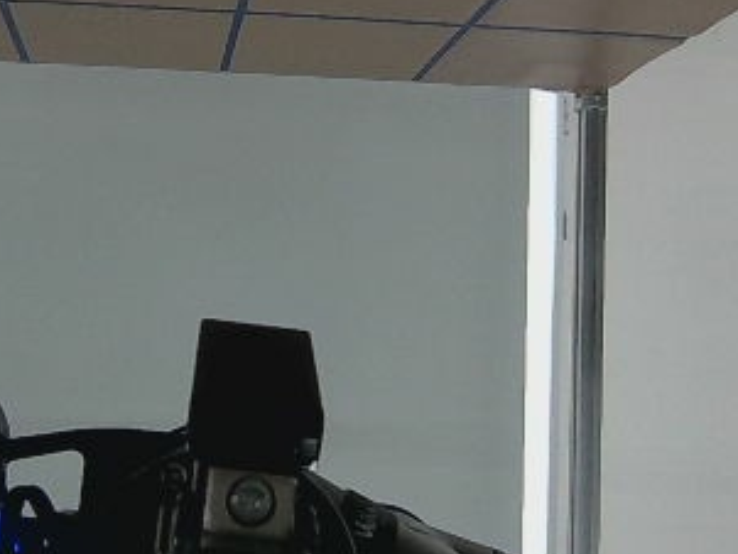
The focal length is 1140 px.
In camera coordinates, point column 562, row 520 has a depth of 1447 millimetres.
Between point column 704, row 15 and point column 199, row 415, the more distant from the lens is point column 704, row 15.
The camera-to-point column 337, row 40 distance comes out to 1270 millimetres.
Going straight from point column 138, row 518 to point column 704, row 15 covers 1036 millimetres.
